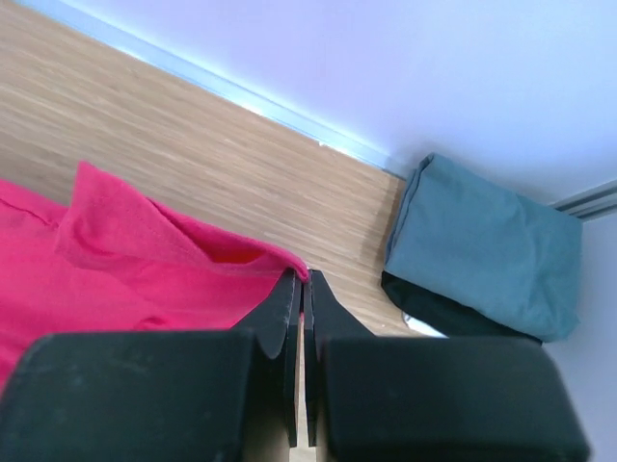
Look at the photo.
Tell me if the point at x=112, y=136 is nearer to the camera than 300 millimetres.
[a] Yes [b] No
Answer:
b
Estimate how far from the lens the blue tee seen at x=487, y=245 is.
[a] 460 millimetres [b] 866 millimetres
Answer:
a
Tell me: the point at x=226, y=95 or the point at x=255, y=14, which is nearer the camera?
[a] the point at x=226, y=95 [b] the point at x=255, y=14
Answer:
b
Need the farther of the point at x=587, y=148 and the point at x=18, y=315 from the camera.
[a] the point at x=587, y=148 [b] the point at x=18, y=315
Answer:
a
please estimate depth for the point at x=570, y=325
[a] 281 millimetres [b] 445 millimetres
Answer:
b
